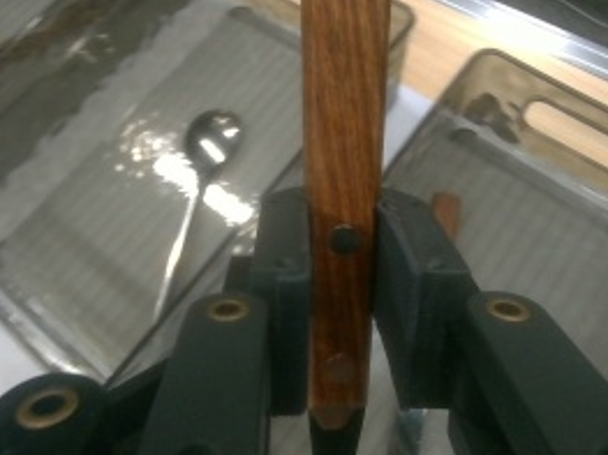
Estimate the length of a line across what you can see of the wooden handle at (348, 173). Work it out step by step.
True span ≈ 1.2 cm
Opposite edges: (306, 173), (380, 173)
Span in pixels = 380 - 306 = 74 px
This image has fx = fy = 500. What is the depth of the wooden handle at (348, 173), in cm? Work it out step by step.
Depth = focal length × true span / span in pixels = 500 × 1.2 / 74 = 8.1 cm
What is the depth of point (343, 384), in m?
0.094
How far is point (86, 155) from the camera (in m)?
0.348
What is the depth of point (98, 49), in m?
0.344
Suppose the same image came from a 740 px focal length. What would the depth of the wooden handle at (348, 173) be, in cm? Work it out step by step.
Depth = focal length × true span / span in pixels = 740 × 1.2 / 74 = 12.0 cm
